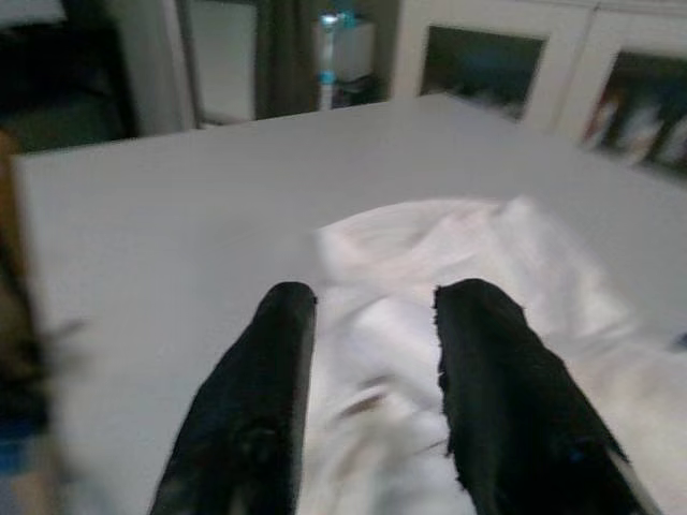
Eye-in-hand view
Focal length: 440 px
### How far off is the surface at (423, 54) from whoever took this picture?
1007 mm

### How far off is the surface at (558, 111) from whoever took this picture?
976 mm

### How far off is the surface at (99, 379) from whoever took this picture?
277 mm

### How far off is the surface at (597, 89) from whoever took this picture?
930 mm

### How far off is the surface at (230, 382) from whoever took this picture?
66 mm

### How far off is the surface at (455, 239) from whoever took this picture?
400 mm

